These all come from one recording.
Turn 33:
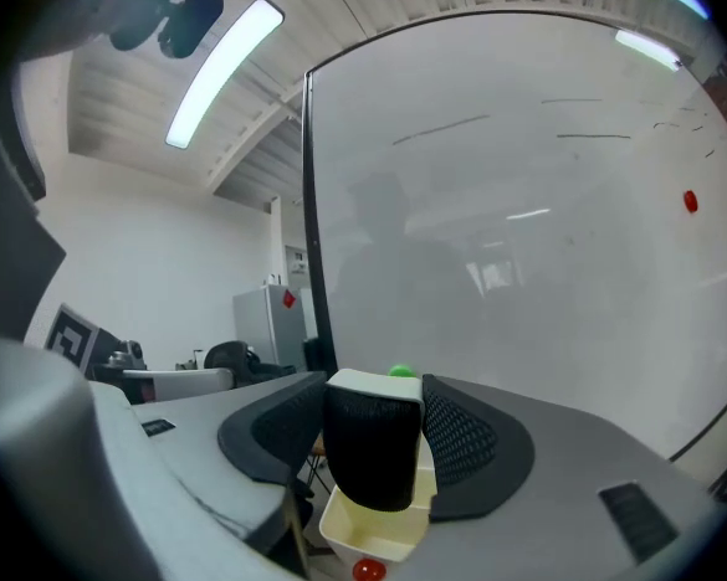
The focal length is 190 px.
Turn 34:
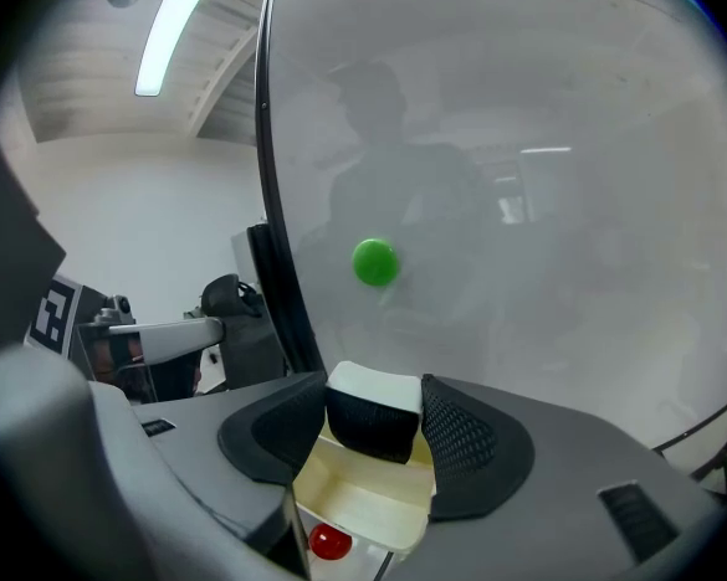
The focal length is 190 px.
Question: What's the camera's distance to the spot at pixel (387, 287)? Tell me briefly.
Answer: 14.2 cm, roughly.

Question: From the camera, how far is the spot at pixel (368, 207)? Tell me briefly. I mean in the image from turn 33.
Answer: It's about 22.5 cm away.

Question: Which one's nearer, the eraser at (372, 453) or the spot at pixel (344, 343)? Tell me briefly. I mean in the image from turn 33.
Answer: I'd say the eraser at (372, 453).

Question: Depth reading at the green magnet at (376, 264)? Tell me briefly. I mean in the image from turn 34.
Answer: I'd estimate 13.8 cm.

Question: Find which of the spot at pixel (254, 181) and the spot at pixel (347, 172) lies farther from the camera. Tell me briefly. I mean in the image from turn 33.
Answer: The farther one is the spot at pixel (254, 181).

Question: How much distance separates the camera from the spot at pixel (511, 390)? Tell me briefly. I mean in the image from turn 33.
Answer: 15.0 cm, roughly.

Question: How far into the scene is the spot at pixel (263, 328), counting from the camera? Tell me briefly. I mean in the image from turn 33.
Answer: I'd say 187.6 cm.

